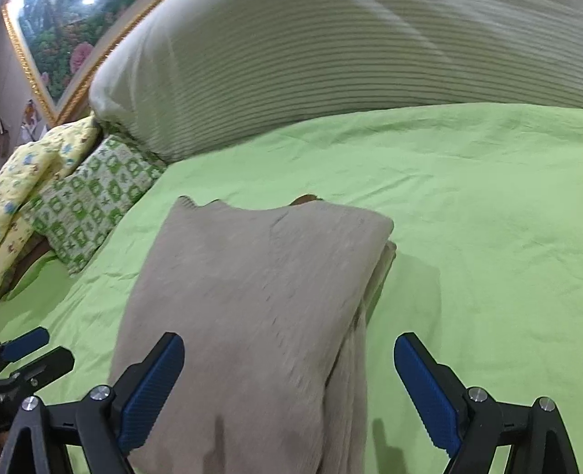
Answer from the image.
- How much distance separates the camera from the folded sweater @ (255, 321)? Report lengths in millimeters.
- Around 170 mm.
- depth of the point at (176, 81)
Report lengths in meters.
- 0.411 m or so.
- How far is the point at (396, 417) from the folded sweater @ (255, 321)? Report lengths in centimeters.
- About 11.2 cm.
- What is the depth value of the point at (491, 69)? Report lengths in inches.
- Roughly 10.4 in.
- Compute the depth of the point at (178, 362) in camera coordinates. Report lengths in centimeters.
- Roughly 10.3 cm.
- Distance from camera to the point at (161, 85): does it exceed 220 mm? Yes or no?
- yes
